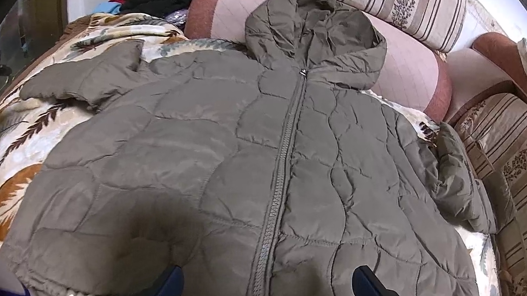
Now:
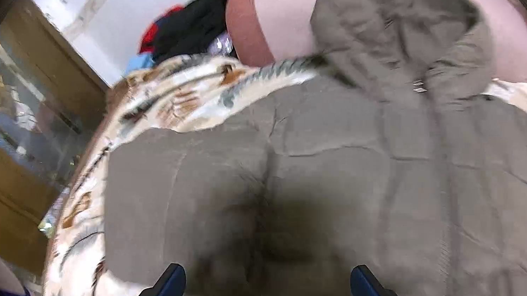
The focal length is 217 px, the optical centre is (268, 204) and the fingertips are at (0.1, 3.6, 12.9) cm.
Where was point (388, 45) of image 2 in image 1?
[291, 42]
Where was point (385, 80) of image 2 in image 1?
[276, 58]
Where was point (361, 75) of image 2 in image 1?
[261, 52]
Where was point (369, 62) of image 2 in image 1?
[271, 46]
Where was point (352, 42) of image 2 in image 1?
[266, 33]
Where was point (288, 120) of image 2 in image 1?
[202, 63]
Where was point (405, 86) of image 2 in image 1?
[291, 67]
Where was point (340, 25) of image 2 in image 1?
[264, 22]
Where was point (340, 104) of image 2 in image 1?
[240, 63]
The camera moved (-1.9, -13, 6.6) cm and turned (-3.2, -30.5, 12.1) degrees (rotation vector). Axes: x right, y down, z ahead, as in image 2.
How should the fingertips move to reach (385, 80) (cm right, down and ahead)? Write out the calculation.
Match in image 1: (276, 58)
Lens distortion: too large to triangulate
Estimated depth ≈ 17.9 cm
Right of the camera ≈ 12.5 cm
Down from the camera ≈ -13.2 cm
Offset = (right, down, depth) - fingertips = (12.5, -13.2, 17.9) - (0.1, 3.6, 12.9) = (12.4, -16.8, 5.0) cm
Is that point where the fingertips would close? no
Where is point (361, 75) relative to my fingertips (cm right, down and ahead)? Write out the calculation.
Match in image 1: (261, 52)
Lens distortion: too large to triangulate
Estimated depth ≈ 19.0 cm
Right of the camera ≈ 10.1 cm
Down from the camera ≈ -14.0 cm
Offset = (right, down, depth) - fingertips = (10.1, -14.0, 19.0) - (0.1, 3.6, 12.9) = (10.0, -17.6, 6.1) cm
Is that point where the fingertips would close? no
